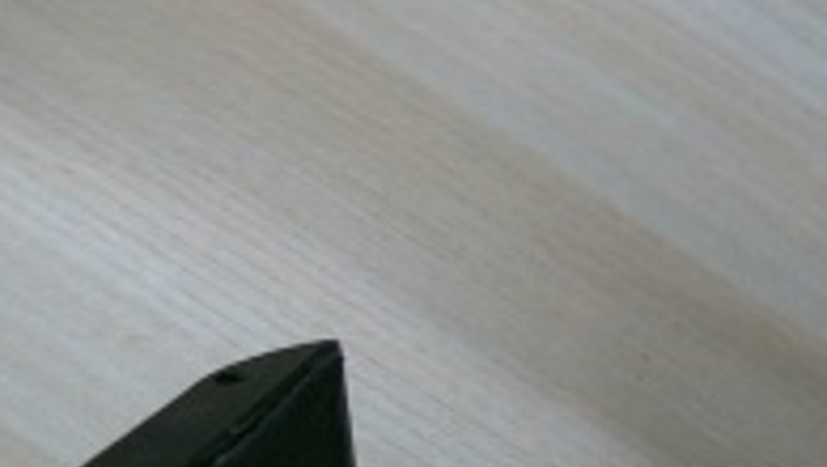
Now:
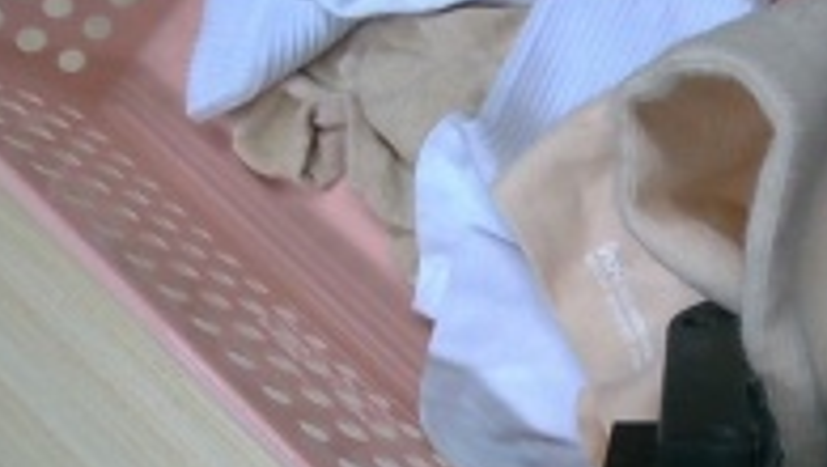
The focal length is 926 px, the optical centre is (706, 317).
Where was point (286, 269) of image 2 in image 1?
out of view
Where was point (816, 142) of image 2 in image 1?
out of view
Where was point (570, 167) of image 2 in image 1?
out of view
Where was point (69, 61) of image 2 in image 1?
out of view
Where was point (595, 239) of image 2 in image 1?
out of view
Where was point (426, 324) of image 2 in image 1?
out of view
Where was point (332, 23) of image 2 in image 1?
out of view
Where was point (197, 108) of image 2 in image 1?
out of view
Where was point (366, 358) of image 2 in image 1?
out of view
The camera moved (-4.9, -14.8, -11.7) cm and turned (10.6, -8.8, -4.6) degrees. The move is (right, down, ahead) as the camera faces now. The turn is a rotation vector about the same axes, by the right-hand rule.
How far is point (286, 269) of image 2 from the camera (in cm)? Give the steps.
In image 1: out of view, so can't triangulate
Depth ≈ 32.2 cm
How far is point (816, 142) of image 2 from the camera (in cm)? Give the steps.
In image 1: out of view, so can't triangulate
Depth ≈ 8.9 cm
